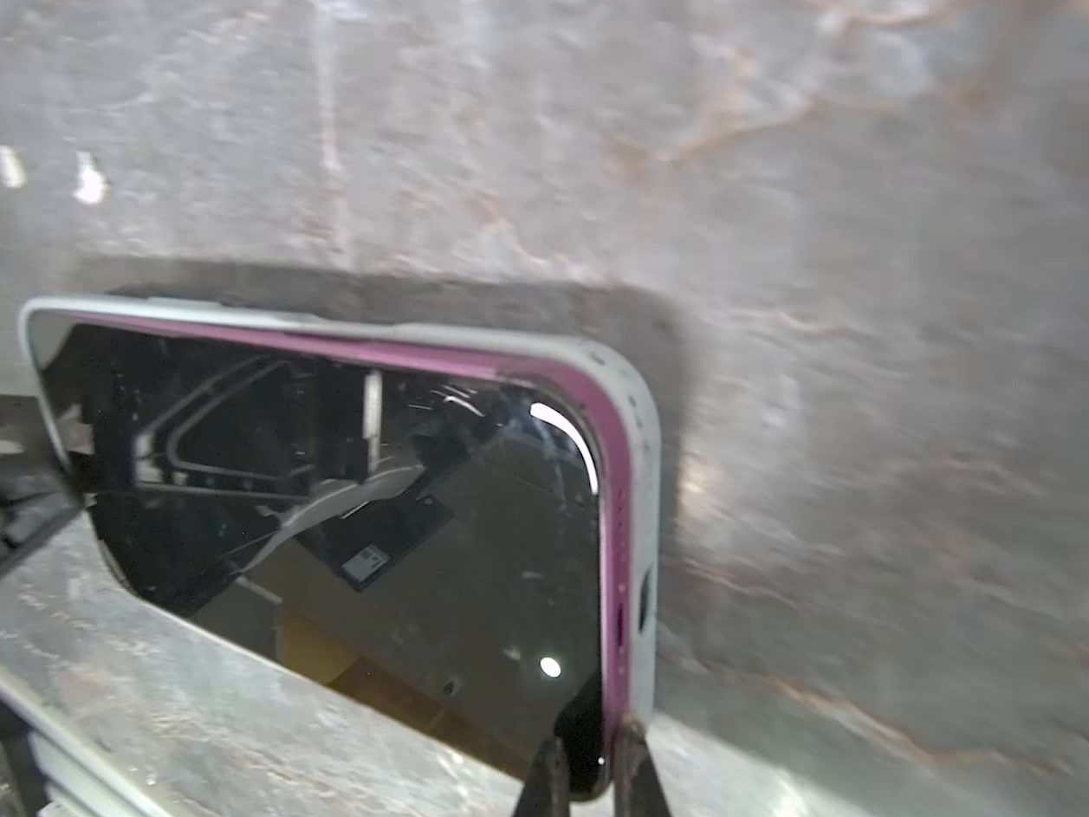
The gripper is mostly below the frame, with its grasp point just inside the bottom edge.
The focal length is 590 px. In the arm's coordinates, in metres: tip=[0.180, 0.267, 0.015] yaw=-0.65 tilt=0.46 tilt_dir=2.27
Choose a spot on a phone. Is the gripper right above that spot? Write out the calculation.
Phone: at (380, 498)
Spot straight below the gripper: (590, 759)
Offset right in the image: about -0.039 m
Offset up in the image: about 0.035 m
Image right, in the arm's axes = (cos(yaw), sin(yaw)) = (cos(-0.65), sin(-0.65)) = (0.796, -0.605)
Image up, in the arm's axes = (-sin(yaw), cos(yaw)) = (0.605, 0.796)
Move = offset right * image right + offset up * image up = -0.039 * (0.796, -0.605) + 0.035 * (0.605, 0.796) = (-0.010, 0.051) m
Target = tip + move = (0.180, 0.267) + (-0.010, 0.051) = (0.170, 0.318) m
Length of the move = sqrt((-0.010)^2 + 0.051^2) = 0.052 m
Lined up (within 0.02 m)? 0.052 >= 0.02, so no
